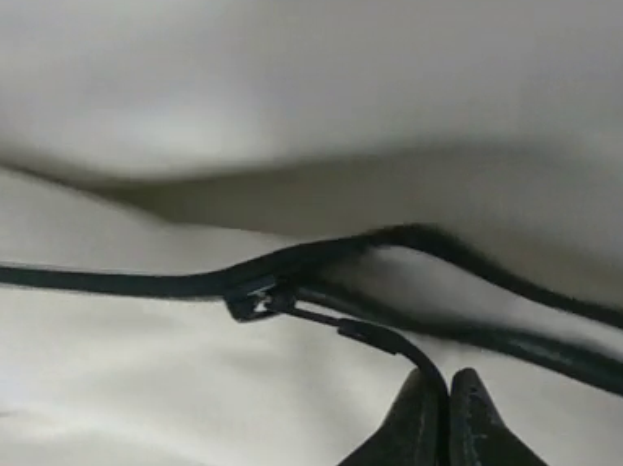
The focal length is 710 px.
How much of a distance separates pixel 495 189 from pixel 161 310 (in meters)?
0.094

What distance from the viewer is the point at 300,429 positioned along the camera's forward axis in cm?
19.9

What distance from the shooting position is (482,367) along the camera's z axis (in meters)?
0.177

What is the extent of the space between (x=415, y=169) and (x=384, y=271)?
3.0 cm

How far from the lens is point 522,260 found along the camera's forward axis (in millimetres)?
160

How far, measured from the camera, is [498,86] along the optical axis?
127mm

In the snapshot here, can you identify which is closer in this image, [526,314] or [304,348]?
[526,314]

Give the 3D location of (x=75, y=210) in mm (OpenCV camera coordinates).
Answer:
(-52, -5, 175)

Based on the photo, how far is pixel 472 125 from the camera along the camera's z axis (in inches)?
5.29

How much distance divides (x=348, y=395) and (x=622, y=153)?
0.335 ft

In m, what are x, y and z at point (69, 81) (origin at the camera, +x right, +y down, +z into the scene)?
(-0.046, -0.029, 0.151)

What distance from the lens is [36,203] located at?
17.5cm

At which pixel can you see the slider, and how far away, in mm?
(254, 299), 177 mm

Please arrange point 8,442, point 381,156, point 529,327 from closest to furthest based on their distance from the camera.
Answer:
point 381,156
point 529,327
point 8,442

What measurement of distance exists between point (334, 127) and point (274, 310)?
0.054 metres

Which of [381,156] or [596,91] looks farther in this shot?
[381,156]

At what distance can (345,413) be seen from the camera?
19.6cm

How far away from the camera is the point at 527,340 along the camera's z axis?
171 millimetres
